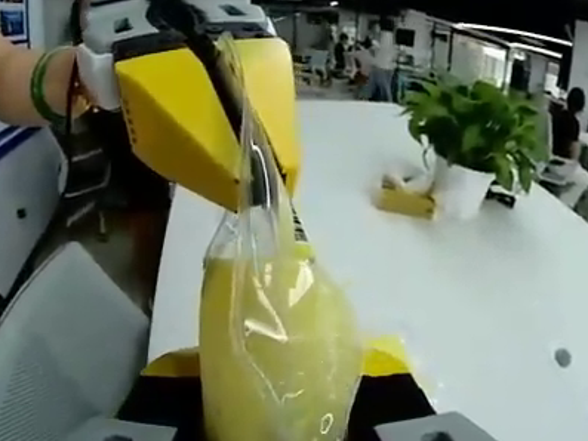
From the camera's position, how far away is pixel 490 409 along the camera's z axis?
0.29 meters

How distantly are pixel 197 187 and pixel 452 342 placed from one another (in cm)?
44.6

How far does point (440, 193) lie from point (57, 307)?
0.74m

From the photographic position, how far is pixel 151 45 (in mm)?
72

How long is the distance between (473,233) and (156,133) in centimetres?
70.8

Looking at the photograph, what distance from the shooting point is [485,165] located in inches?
22.48

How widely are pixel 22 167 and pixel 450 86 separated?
7.595 feet

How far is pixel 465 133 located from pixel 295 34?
18.731ft

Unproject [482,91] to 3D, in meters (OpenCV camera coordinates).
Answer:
(0.383, -0.256, 0.508)

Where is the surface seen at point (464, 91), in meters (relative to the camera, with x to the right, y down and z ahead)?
(0.363, -0.268, 0.549)

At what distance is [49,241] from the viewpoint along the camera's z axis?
1683 millimetres

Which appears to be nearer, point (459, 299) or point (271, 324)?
point (271, 324)

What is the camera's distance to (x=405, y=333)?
15.97 inches

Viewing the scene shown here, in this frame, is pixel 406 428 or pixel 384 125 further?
pixel 384 125

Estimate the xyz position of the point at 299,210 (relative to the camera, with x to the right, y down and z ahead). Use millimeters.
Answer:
(13, -21, 678)

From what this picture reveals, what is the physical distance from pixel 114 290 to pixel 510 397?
0.56 meters

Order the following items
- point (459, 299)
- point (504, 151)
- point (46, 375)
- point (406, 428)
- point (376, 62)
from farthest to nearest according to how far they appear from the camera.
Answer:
point (376, 62), point (504, 151), point (459, 299), point (46, 375), point (406, 428)

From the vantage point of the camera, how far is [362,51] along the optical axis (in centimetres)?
491.3

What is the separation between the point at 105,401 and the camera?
26.0cm

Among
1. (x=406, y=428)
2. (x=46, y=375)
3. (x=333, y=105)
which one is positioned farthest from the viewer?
(x=333, y=105)

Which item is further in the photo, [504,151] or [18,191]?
[18,191]

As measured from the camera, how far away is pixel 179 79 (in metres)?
0.07

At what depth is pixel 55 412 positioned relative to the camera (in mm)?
195
